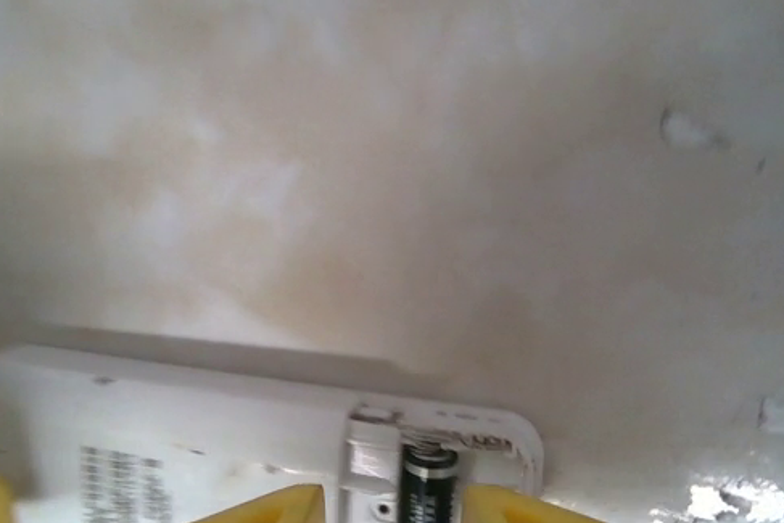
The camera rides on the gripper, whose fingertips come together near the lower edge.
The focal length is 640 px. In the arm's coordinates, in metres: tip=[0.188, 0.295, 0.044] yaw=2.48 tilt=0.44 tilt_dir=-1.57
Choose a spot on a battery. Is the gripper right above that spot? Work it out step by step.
Battery: pixel (424, 504)
Going straight down, the gripper lands at: (430, 455)
Offset right in the picture ≈ -0.002 m
Offset up in the picture ≈ -0.009 m
Picture right, in the arm's axes = (cos(yaw), sin(yaw)) = (cos(2.48), sin(2.48)) = (-0.789, 0.614)
Picture up, in the arm's axes = (-sin(yaw), cos(yaw)) = (-0.614, -0.789)
Move = offset right × picture right + offset up × picture up = -0.002 × (-0.789, 0.614) + (-0.009) × (-0.614, -0.789) = (0.007, 0.006) m
Goal = tip + move = (0.188, 0.295) + (0.007, 0.006) = (0.195, 0.301) m
Distance to move = √(0.007² + 0.006²) = 0.009 m
Lined up (within 0.02 m)? 0.009 < 0.02, so yes
